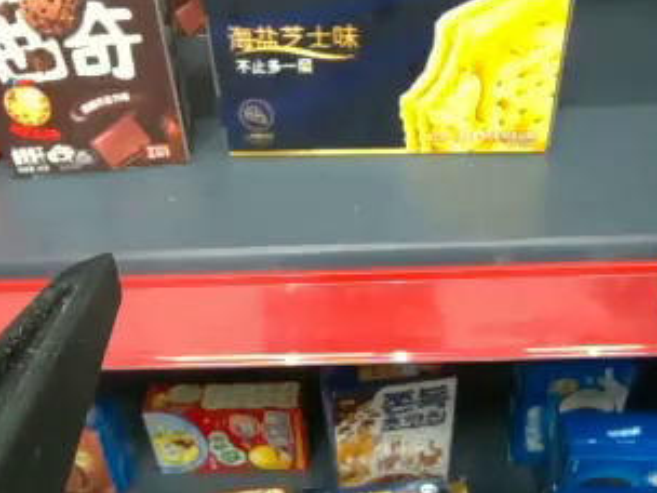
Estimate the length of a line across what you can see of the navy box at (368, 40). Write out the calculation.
Physical size ≈ 16.0 cm
Edges: (210, 40), (565, 40)
Apparent size = 565 - 210 = 355 px
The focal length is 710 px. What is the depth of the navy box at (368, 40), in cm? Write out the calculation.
Depth = focal length × physical size / apparent size = 710 × 16.0 / 355 = 32.0 cm
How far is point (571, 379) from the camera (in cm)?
60.4
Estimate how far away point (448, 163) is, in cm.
35.3
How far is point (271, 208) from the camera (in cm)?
32.8
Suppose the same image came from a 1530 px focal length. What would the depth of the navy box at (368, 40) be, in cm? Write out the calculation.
Depth = focal length × physical size / apparent size = 1530 × 16.0 / 355 = 69.0 cm
